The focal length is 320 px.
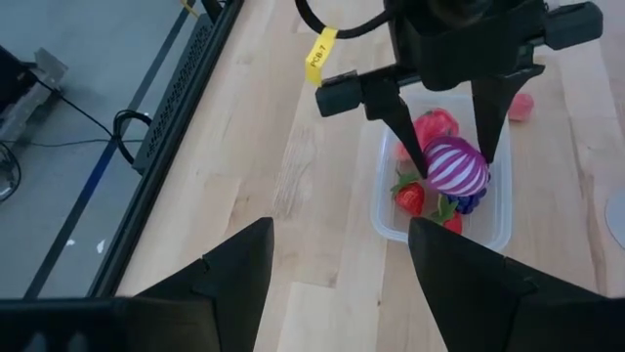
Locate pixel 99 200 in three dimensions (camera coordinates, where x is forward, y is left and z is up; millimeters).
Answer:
(1508, 1040, -102)

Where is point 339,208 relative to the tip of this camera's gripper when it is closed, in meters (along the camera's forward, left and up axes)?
(0.256, -0.018, -0.015)

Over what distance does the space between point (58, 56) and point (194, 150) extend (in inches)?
96.76

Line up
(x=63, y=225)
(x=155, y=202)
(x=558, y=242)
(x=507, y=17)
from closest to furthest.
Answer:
(x=507, y=17) → (x=558, y=242) → (x=155, y=202) → (x=63, y=225)

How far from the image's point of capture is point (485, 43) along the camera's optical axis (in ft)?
0.530

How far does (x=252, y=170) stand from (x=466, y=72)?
293 millimetres

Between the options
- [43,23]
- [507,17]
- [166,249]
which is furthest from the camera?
[43,23]

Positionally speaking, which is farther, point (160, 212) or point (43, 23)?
point (43, 23)

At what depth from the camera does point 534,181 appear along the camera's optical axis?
1.106 ft

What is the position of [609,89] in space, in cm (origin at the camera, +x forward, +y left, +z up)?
(36.9, -34.8, 10.6)

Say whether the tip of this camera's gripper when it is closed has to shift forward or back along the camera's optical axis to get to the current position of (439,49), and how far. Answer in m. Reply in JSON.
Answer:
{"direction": "forward", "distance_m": 0.057}

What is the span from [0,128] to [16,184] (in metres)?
0.317

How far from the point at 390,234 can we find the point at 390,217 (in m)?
0.045

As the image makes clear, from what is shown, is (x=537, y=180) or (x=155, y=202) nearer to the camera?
(x=537, y=180)

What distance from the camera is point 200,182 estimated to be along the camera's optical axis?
417 mm

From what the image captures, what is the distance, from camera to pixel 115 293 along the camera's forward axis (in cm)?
36.8

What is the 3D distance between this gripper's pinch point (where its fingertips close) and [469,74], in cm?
12.7

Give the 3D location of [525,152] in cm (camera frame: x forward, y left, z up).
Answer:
(35.3, -23.8, 3.1)

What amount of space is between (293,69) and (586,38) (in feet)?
1.175

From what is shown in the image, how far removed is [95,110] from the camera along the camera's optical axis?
1826mm

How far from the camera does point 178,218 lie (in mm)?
398

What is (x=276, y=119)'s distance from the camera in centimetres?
44.1

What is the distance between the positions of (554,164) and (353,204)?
22.3 centimetres

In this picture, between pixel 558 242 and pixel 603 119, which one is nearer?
pixel 558 242

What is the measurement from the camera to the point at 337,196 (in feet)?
1.225

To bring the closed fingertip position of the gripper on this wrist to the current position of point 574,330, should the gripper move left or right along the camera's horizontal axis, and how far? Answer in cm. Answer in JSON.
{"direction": "right", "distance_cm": 2.9}

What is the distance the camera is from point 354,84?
0.221 m
